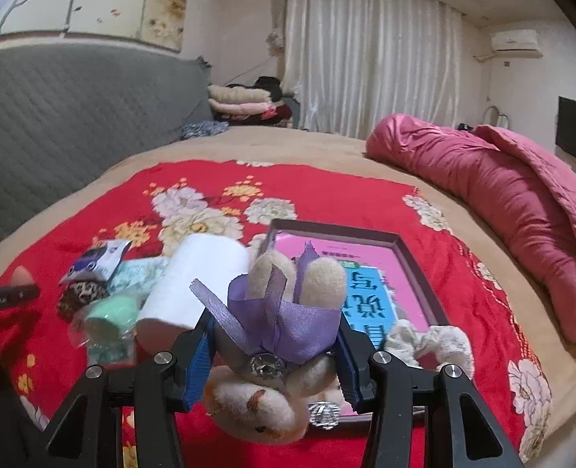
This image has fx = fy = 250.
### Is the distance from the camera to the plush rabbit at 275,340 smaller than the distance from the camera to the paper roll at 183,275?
Yes.

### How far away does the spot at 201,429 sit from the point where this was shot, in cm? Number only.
14.4

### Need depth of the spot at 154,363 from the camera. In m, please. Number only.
0.065

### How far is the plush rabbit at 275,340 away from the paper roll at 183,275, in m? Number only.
0.146

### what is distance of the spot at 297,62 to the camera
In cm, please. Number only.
224.5

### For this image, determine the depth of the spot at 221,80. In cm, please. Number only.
230.9

